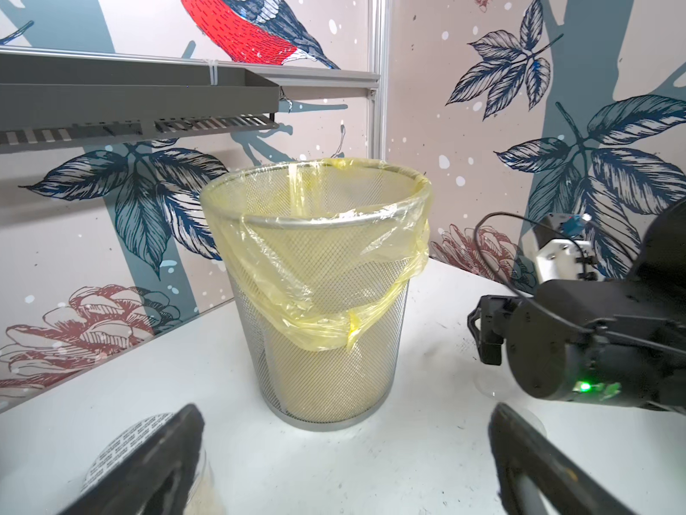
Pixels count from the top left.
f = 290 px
Input: State how much farther from the camera point (59, 231) is than point (617, 333). Answer in inches. Just the number.
Output: 10.8
Input: What is the distance between the camera and the bin at (325, 380) in inches? Just the number.
Output: 13.2
Input: Where along the depth axis is point (362, 391), counting from the camera in inches? Just the number.
Output: 14.3
Input: How far is point (570, 201) from where the picture was taken in inches? Just the number.
Output: 22.0
